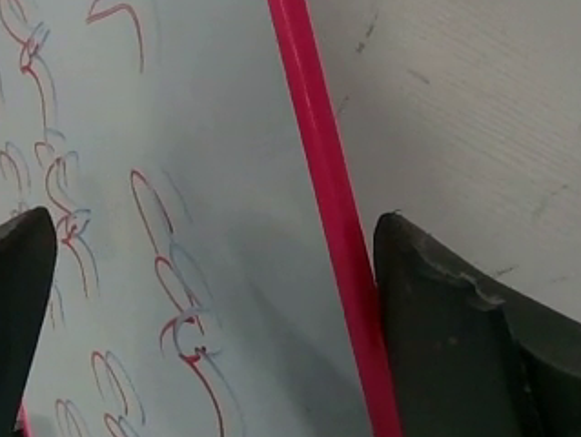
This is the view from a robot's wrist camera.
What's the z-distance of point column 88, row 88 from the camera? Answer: 0.222 m
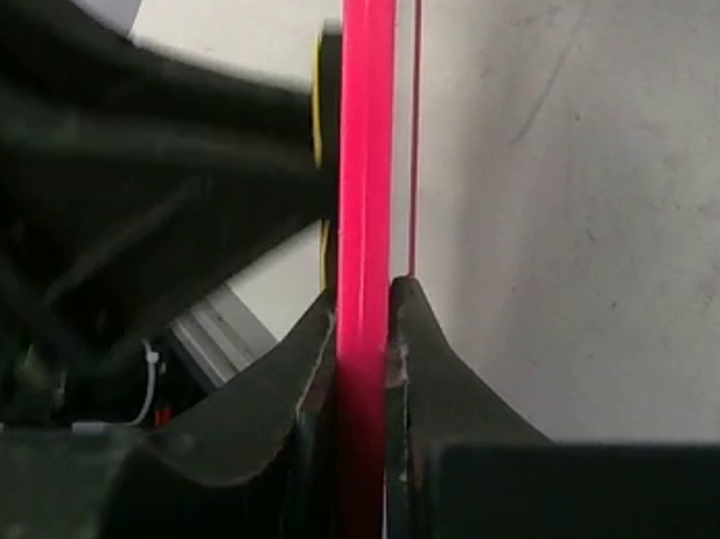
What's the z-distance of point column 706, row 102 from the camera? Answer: 0.320 m
